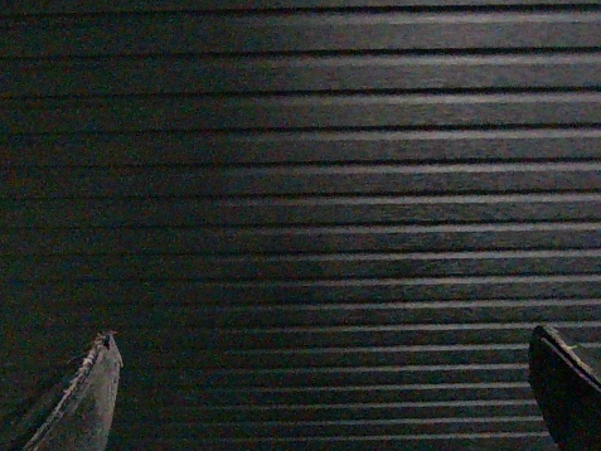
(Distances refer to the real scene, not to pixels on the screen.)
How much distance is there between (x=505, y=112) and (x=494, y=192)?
0.054m

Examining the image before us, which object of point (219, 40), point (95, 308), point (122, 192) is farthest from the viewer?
point (95, 308)

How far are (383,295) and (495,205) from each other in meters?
0.098

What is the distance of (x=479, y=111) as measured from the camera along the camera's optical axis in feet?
0.980

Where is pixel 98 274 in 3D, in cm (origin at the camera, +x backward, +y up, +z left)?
(-34.0, -3.3, 13.9)

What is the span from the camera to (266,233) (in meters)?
0.332

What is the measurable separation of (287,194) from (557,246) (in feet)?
0.618

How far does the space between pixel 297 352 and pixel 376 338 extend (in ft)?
0.200

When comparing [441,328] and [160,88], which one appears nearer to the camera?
[160,88]

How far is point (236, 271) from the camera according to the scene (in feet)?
1.135

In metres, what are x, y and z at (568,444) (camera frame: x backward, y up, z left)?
(-0.083, -0.036, -0.043)

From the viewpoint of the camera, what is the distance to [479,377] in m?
0.413

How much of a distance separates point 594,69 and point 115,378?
0.299 meters

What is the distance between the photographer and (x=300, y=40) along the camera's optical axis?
271 millimetres

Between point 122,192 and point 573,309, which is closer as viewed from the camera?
point 122,192

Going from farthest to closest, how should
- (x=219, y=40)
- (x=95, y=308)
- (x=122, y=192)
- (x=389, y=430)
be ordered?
(x=389, y=430), (x=95, y=308), (x=122, y=192), (x=219, y=40)

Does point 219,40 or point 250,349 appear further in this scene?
point 250,349

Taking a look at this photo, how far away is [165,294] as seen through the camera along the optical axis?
0.353 metres

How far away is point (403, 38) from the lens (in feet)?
0.900

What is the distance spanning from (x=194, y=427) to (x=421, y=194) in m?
0.277

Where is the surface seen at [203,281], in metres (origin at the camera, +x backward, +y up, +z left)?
(-0.350, -0.039, 0.068)

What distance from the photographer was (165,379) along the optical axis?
39.7 centimetres

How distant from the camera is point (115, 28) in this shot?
0.857 ft
